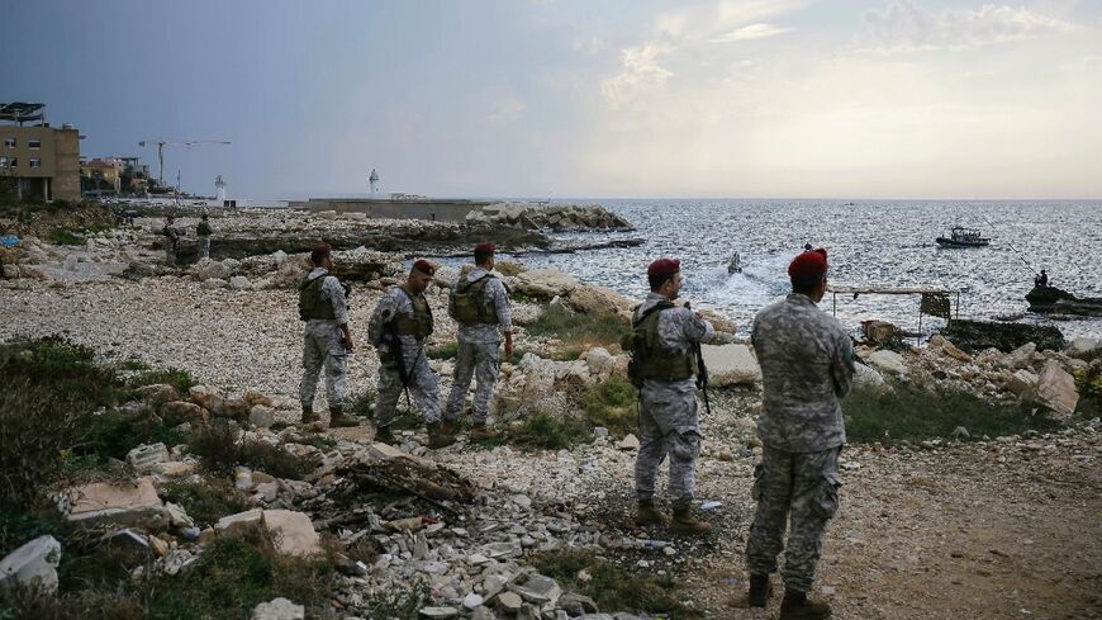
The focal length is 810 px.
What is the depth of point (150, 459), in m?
6.457
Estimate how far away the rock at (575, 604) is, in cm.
458.6
